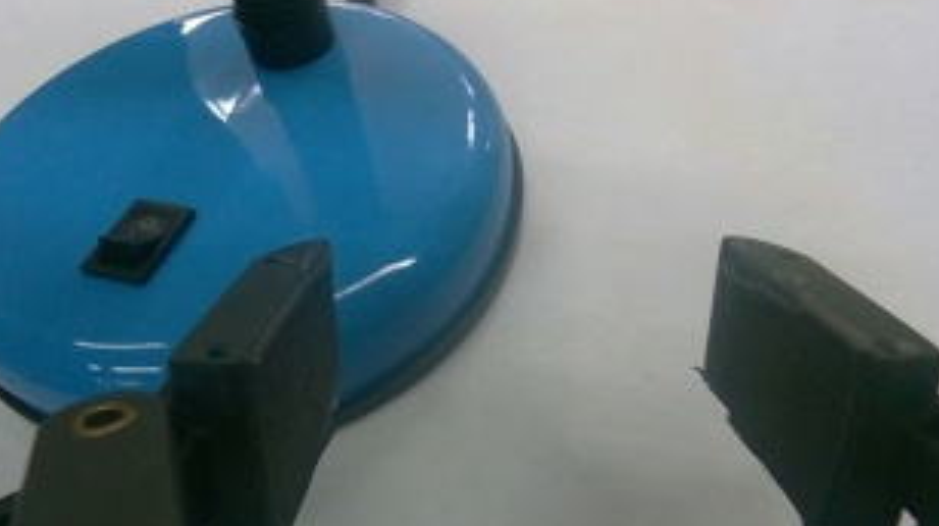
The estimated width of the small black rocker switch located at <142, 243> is 2 centimetres.
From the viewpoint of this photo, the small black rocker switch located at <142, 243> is 14 centimetres away.
